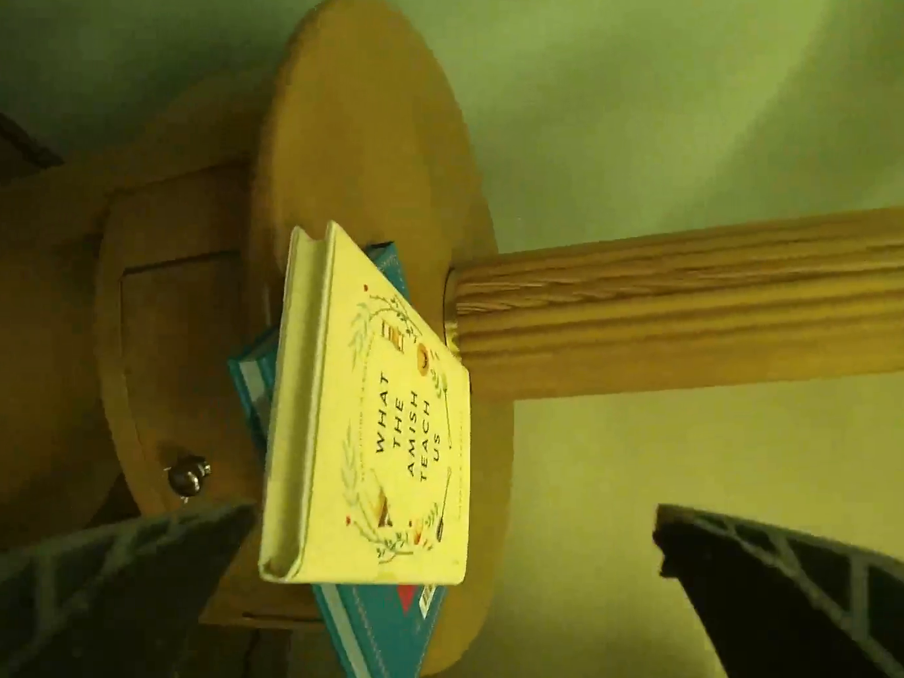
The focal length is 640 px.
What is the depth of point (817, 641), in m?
0.070
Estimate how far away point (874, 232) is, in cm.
40.9
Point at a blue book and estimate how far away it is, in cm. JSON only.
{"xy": [377, 623], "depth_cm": 29.0}
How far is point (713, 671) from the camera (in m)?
1.068
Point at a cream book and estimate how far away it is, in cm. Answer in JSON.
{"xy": [365, 496], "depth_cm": 24.8}
